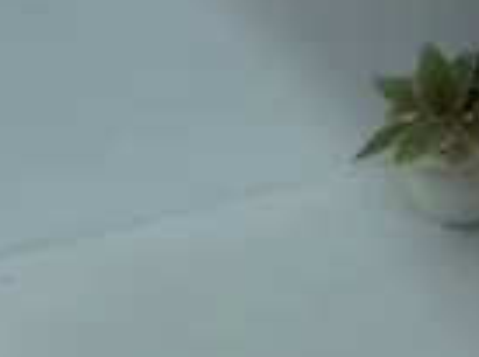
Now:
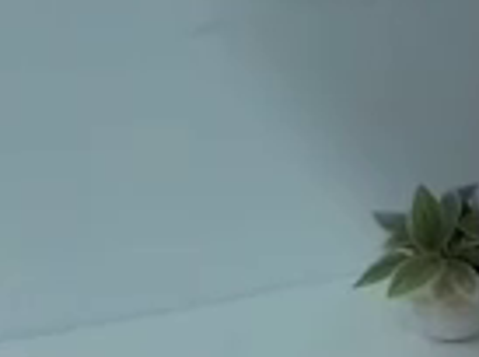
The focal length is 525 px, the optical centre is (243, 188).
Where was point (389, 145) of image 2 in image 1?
[379, 18]
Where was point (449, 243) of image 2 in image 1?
[463, 104]
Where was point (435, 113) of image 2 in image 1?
out of view
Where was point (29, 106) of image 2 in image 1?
out of view
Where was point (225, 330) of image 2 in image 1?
[214, 232]
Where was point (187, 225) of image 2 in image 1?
[168, 121]
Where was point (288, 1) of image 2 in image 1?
out of view
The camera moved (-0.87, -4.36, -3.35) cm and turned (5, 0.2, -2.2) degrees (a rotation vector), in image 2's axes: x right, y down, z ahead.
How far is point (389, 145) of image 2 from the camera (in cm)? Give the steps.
Same point in image 1: (379, 18)
Lens distortion: too large to triangulate
Estimated depth ≈ 36.5 cm
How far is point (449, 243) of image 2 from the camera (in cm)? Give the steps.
Same point in image 1: (463, 104)
Lens distortion: too large to triangulate
Estimated depth ≈ 27.2 cm
